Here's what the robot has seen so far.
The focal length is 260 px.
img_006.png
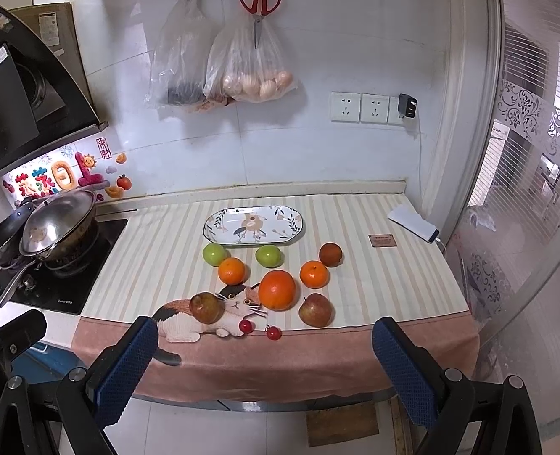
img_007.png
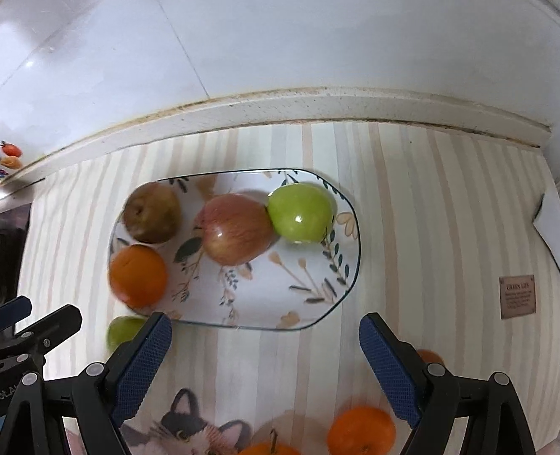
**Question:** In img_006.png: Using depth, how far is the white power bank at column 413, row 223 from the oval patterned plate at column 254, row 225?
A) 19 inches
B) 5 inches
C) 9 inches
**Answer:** A) 19 inches

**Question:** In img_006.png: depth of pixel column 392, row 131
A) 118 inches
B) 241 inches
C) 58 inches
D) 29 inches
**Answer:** D) 29 inches

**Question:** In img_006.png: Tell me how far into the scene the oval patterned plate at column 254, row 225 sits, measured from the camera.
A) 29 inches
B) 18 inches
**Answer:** A) 29 inches

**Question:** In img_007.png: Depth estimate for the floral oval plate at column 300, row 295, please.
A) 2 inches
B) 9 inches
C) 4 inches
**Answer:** B) 9 inches

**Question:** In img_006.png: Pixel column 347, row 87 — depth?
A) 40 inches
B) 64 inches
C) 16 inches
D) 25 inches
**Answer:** D) 25 inches

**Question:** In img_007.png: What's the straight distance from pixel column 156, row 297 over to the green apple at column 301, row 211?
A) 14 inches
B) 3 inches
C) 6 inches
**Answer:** C) 6 inches

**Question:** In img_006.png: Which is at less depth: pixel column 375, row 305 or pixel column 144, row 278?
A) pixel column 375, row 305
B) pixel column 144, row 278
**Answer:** A) pixel column 375, row 305

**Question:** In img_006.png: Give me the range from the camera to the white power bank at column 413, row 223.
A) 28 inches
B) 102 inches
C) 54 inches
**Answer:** A) 28 inches

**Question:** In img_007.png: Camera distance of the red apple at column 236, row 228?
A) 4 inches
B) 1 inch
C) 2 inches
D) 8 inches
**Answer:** D) 8 inches

